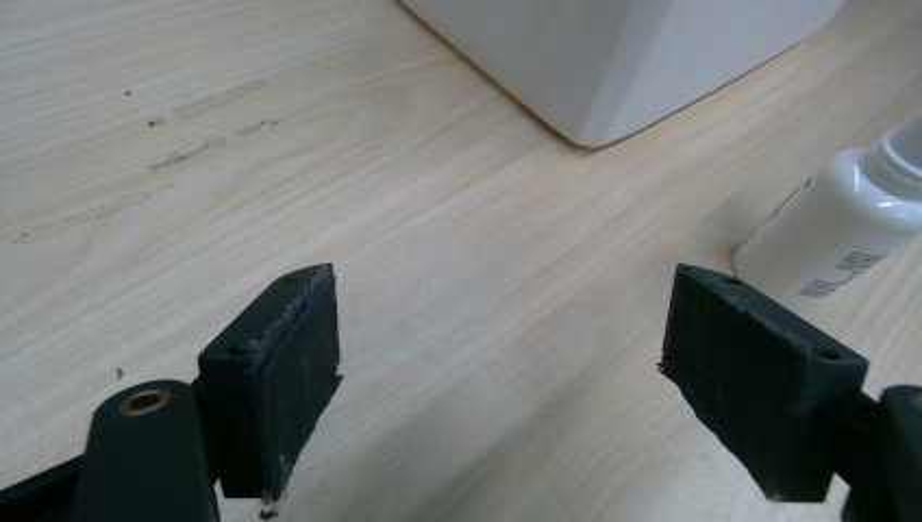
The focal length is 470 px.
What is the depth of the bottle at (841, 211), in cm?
13.4
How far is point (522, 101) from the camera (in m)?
0.208
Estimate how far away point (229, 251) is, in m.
0.159
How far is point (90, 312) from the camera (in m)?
0.142
